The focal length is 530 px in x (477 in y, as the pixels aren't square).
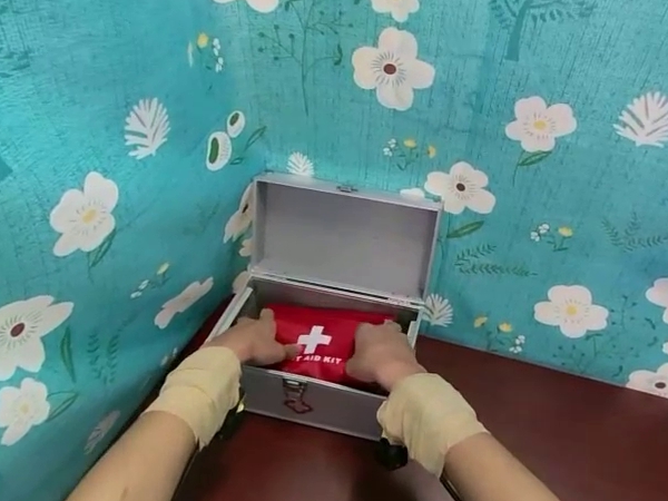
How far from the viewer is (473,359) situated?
2.809 feet

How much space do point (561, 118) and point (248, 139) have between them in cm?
37.8

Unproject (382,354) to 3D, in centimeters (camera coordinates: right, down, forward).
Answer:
(5.1, 11.8, 55.5)

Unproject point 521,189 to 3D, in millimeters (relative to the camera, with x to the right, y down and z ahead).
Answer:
(225, -80, 606)

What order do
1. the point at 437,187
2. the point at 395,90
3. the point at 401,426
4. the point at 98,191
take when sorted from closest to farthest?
the point at 98,191 < the point at 401,426 < the point at 395,90 < the point at 437,187

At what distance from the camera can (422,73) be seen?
0.540 metres

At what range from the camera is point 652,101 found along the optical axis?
0.466 m

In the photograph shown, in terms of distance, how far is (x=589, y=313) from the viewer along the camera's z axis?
0.685m

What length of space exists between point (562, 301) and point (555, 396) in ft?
0.764

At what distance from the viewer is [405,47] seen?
0.528 meters

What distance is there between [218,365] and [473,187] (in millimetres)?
367

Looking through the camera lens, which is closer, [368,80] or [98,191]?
[98,191]

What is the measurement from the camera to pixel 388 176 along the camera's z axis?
673 millimetres

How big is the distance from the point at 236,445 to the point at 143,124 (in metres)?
0.443

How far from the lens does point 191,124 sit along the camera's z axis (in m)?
0.546

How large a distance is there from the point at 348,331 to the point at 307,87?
352 millimetres

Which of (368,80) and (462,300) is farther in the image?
(462,300)

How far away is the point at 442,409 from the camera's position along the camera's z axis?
0.468 m

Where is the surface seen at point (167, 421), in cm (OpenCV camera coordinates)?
(-13.7, 15.7, 47.8)

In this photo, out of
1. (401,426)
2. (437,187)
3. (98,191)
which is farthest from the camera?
(437,187)

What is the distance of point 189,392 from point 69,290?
14.3 centimetres

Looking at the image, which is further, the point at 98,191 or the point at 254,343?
the point at 254,343

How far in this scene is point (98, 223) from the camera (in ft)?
1.463
